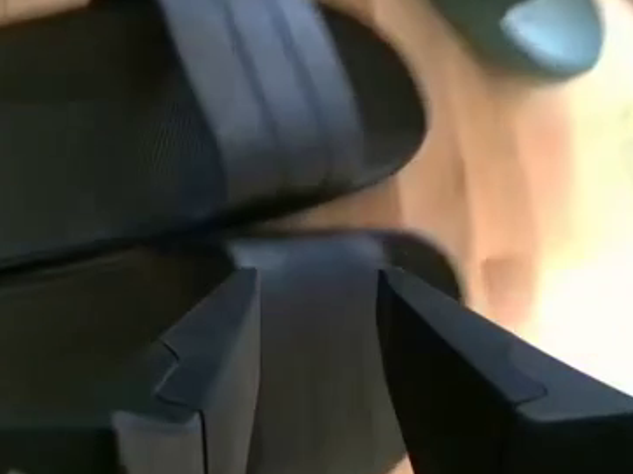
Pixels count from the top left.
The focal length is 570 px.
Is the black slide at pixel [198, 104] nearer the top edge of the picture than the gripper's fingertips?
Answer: Yes.
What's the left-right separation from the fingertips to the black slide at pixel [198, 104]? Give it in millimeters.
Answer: 34 millimeters left.
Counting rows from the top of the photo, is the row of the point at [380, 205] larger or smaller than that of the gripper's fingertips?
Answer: Smaller.
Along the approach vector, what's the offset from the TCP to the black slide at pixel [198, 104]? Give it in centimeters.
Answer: Approx. 7.8 centimeters.
